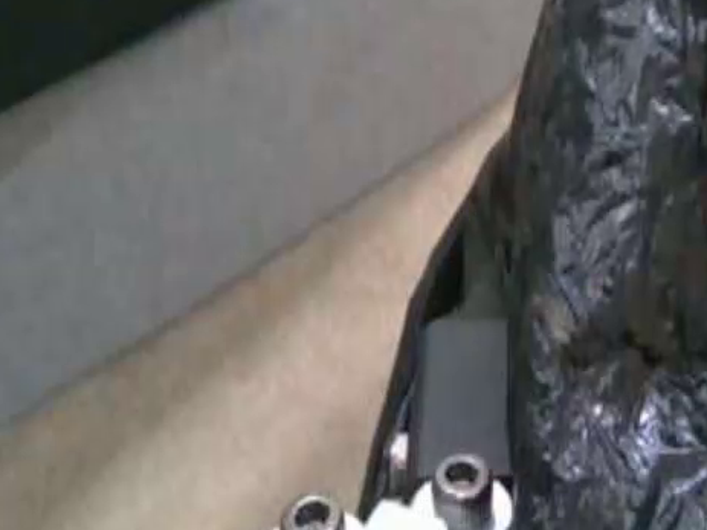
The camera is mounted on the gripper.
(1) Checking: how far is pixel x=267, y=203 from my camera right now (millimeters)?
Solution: Somewhere near 598 mm.
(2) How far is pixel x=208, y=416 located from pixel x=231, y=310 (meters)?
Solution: ~0.081 m
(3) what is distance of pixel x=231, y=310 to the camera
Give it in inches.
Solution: 23.6 in or so.
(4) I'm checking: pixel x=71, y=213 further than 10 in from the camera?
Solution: yes
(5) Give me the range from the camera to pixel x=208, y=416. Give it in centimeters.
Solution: Pixel x=208, y=416 sits about 53.8 cm away.
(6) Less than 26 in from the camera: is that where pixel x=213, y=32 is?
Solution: yes
